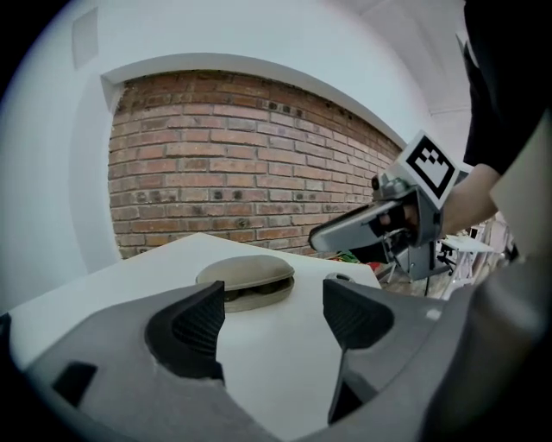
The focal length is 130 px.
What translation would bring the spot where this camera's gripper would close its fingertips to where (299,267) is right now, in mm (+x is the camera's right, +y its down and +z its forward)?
(49, 63, 194)

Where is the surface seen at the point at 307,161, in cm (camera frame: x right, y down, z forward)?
(15.3, -28.6, 59.8)

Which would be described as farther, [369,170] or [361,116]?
[369,170]

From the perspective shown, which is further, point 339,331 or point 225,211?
point 225,211

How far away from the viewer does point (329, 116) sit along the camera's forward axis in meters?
0.59

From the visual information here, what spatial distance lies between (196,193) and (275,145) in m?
0.39

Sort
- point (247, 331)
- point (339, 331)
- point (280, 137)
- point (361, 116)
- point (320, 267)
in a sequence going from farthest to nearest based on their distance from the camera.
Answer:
point (361, 116), point (280, 137), point (320, 267), point (247, 331), point (339, 331)

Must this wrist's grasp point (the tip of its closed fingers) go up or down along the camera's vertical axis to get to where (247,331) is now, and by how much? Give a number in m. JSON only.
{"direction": "down", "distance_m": 0.098}

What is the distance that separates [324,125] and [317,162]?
22.3 cm

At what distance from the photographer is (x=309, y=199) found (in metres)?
0.65

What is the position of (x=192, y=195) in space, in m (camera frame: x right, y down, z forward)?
(-0.325, -0.093, 0.454)

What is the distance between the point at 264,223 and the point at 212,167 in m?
0.32

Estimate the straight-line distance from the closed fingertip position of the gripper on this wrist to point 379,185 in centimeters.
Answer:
16.4

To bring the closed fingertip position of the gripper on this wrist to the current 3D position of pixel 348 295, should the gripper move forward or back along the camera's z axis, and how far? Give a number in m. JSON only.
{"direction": "back", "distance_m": 0.049}

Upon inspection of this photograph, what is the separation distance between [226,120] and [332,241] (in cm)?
58.1

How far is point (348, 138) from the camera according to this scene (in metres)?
0.66

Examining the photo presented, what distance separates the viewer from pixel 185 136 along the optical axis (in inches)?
15.51

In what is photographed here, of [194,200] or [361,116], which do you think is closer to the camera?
[194,200]

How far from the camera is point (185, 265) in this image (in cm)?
26.9

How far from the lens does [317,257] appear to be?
75.4 cm

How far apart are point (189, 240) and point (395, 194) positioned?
1.745 feet

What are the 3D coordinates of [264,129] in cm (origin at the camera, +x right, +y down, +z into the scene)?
(-5.1, -38.8, 49.4)

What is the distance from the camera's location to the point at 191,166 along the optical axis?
42.9cm

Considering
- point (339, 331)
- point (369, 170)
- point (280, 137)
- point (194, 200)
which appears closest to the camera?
point (339, 331)

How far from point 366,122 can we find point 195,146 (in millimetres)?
1094

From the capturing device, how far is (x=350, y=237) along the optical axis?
0.12m

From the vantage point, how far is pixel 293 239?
0.66 metres
